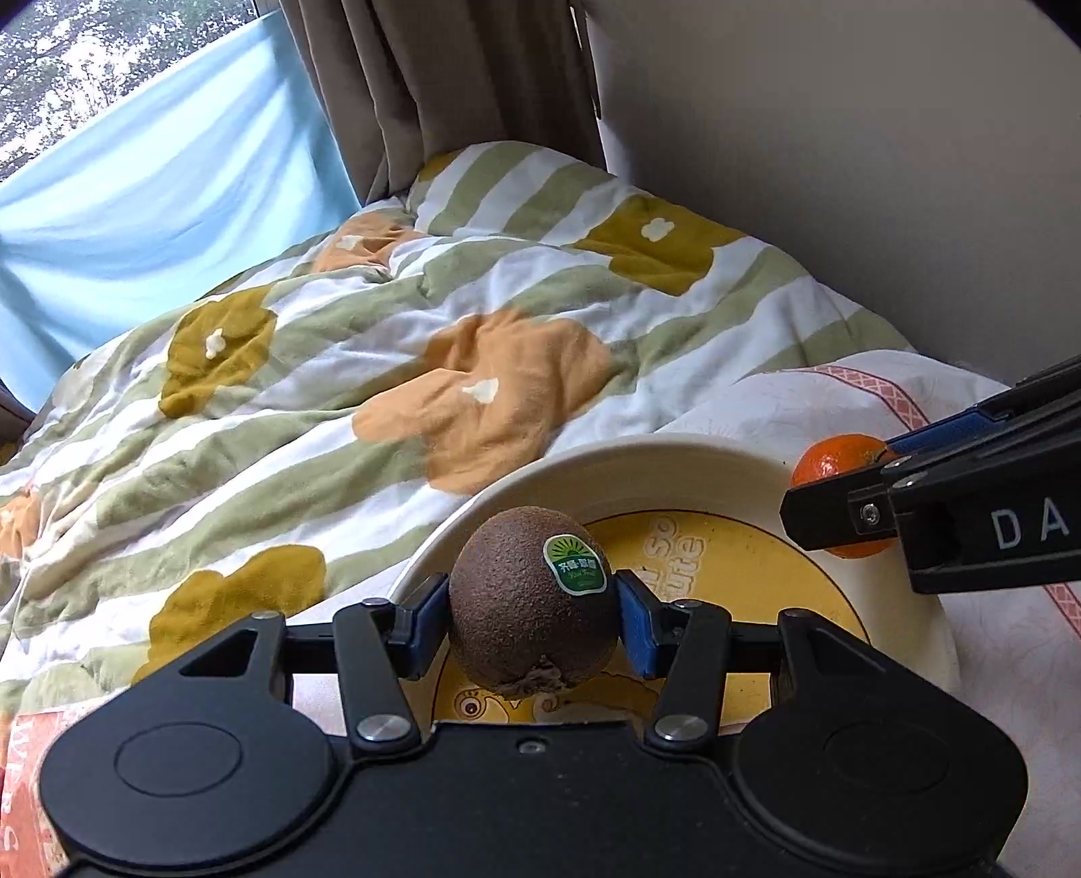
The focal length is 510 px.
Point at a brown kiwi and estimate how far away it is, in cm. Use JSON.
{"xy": [531, 602], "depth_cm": 12.1}
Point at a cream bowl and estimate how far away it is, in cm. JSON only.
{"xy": [609, 467], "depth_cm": 19.1}
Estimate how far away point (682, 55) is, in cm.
68.2
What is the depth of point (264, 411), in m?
0.582
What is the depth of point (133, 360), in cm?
70.2
